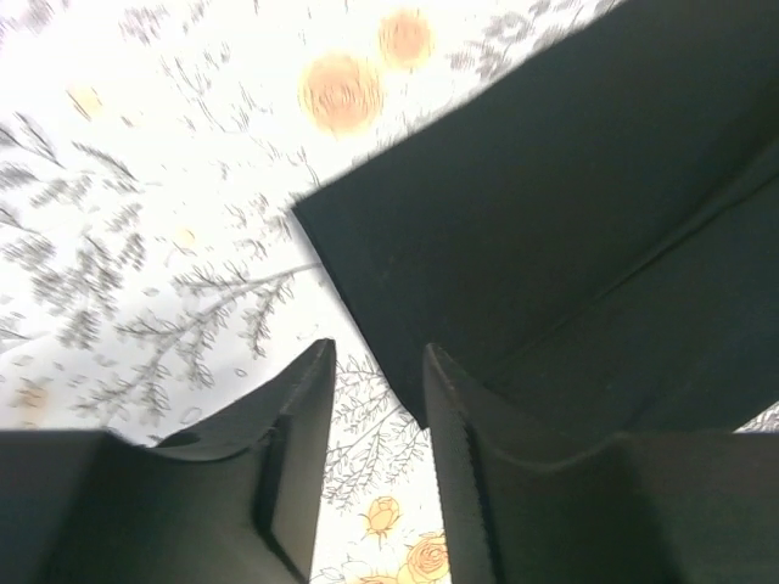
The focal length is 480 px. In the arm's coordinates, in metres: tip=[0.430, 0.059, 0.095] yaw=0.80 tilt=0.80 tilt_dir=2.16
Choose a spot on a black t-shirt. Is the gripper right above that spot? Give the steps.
Black t-shirt: at (572, 207)
Where the gripper would land: (340, 317)
Gap right in the picture: about 0.118 m
Gap up in the picture: about 0.055 m
Picture right, in the arm's axes = (cos(yaw), sin(yaw)) = (cos(0.80), sin(0.80)) = (0.697, 0.717)
Picture up, in the arm's axes = (-sin(yaw), cos(yaw)) = (-0.717, 0.697)
Move = gap right * picture right + gap up * picture up = 0.118 * (0.697, 0.717) + 0.055 * (-0.717, 0.697) = (0.043, 0.123) m
New position = tip + move = (0.430, 0.059) + (0.043, 0.123) = (0.473, 0.182) m
Distance to move = sqrt(0.043^2 + 0.123^2) = 0.130 m
Lined up (within 0.02 m)? 0.130 >= 0.02, so no
